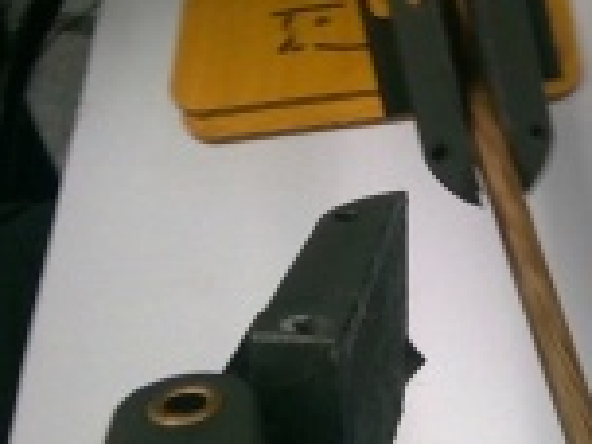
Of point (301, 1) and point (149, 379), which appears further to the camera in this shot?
point (301, 1)

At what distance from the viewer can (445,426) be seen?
0.757 feet

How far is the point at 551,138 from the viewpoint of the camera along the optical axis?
0.15 metres

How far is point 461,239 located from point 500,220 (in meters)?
0.12

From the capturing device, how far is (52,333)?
28.2 cm

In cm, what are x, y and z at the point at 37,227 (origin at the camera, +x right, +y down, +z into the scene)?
(-10.9, 0.2, 40.6)

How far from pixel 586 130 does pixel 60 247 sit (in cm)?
17.6

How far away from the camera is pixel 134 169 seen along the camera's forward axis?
0.31 meters

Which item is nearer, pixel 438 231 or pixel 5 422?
pixel 438 231

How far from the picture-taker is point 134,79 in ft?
1.09

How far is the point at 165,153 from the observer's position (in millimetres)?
310

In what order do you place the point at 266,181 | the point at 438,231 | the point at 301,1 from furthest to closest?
1. the point at 301,1
2. the point at 266,181
3. the point at 438,231

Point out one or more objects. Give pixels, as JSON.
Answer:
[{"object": "wooden chopstick", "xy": [551, 329]}]

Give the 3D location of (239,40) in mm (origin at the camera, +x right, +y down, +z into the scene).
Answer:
(-19, -66, 319)

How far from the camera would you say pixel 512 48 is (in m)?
0.15

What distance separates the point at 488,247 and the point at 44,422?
5.41 inches

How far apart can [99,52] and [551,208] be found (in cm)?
18.7

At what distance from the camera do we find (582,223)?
25.1 cm
